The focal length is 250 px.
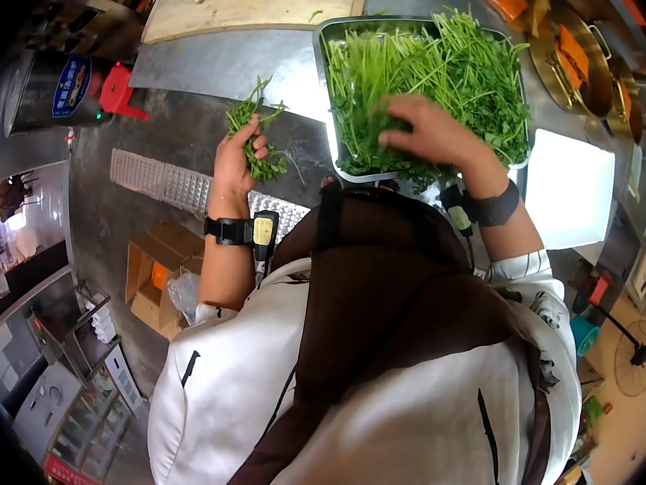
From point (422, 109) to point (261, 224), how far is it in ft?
0.85

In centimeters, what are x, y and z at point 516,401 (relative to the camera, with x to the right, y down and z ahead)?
(12.9, 11.1, 10.4)

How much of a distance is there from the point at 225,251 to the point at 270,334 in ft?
0.67

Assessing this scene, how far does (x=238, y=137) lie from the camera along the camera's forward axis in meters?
0.31

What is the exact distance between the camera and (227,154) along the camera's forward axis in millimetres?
311

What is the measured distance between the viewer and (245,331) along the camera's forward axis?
15.3cm

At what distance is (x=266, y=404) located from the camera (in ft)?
0.45

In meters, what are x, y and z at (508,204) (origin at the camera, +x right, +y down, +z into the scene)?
(0.215, -0.042, 0.228)

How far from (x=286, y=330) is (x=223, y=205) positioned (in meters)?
0.23

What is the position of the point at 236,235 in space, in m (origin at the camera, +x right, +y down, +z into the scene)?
(-0.118, -0.009, 0.327)

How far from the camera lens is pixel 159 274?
52.23 inches

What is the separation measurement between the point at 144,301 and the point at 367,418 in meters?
1.69

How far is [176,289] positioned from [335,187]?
3.119 feet

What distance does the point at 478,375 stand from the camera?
0.12 m

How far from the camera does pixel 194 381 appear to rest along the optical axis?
0.14 m

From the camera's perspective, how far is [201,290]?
1.071 feet

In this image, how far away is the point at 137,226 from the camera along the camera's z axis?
1310 millimetres

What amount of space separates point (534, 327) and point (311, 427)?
21.8 centimetres
